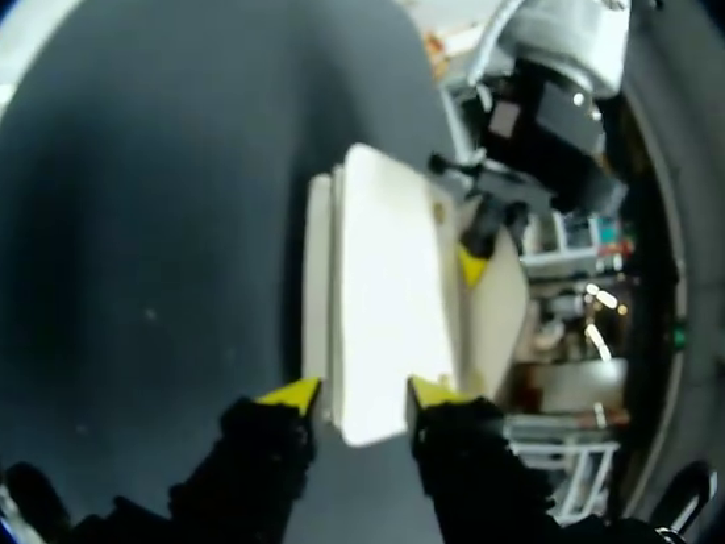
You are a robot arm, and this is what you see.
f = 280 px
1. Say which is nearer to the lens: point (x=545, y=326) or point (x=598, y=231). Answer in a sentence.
That would be point (x=598, y=231).
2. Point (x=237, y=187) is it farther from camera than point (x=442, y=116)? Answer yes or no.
no
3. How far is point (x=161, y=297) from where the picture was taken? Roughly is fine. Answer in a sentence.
That's 0.13 meters.
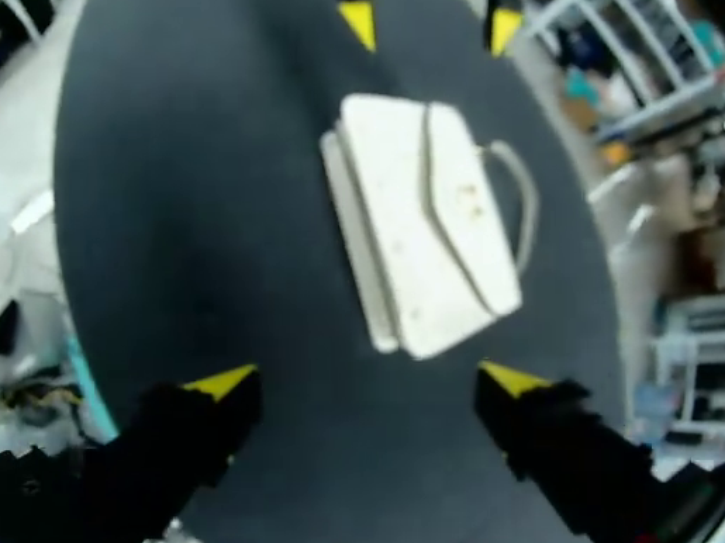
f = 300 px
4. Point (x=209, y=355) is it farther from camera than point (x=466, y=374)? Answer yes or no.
no
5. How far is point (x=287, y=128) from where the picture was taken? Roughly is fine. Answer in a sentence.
That's 0.25 meters.
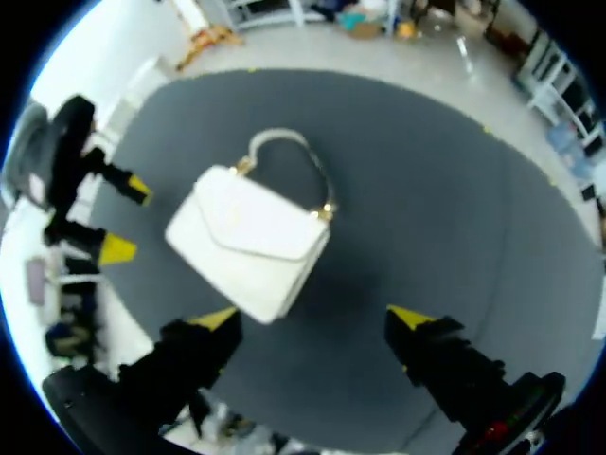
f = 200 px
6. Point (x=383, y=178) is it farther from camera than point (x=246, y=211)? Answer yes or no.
yes
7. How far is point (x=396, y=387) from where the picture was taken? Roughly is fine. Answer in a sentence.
That's 0.21 meters.
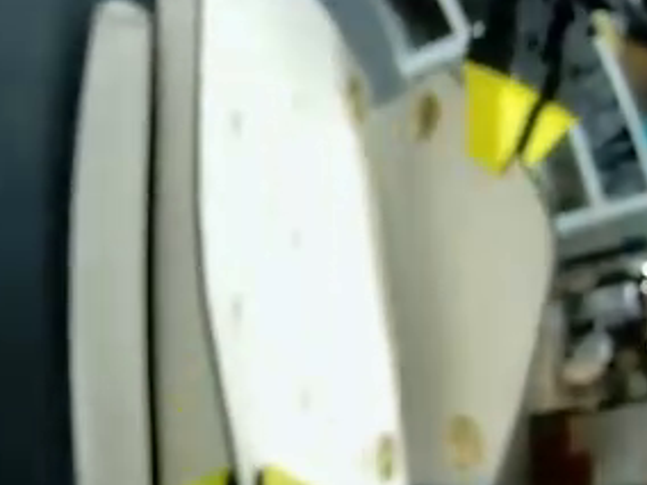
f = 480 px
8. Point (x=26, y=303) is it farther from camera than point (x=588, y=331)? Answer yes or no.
no
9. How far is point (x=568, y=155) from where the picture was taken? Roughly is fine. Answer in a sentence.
That's 2.71 meters.
